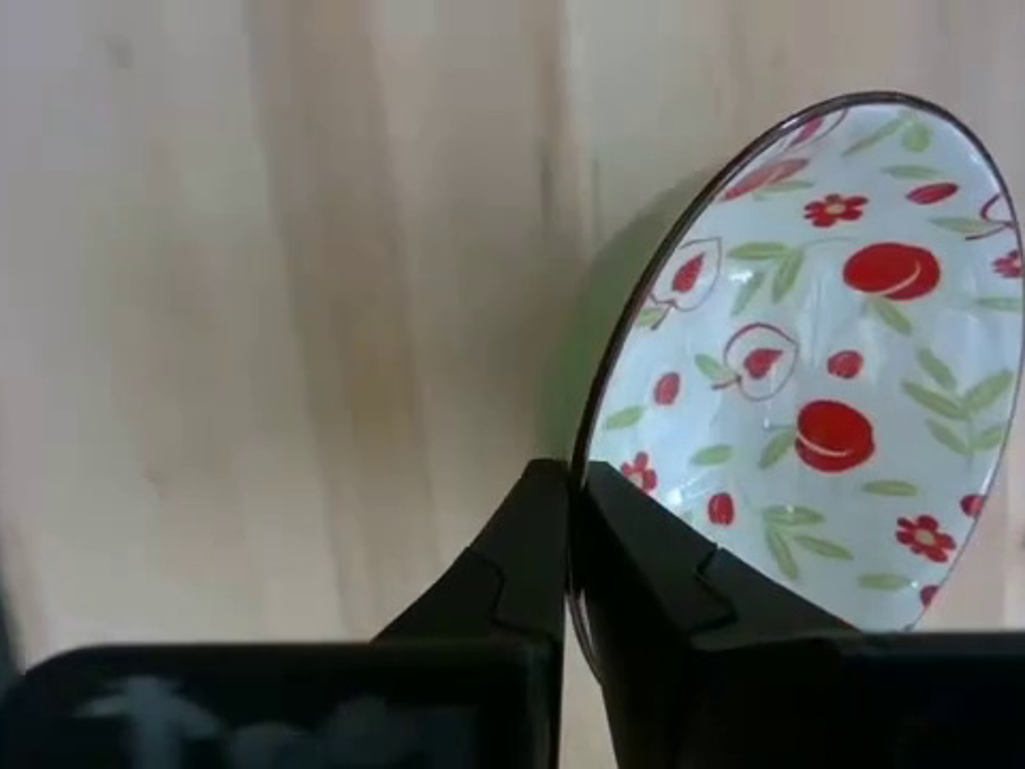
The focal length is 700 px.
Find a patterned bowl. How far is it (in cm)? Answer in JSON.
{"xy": [803, 374], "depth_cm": 16.4}
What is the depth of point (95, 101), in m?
0.14
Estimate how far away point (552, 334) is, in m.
0.17
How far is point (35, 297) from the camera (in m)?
0.14
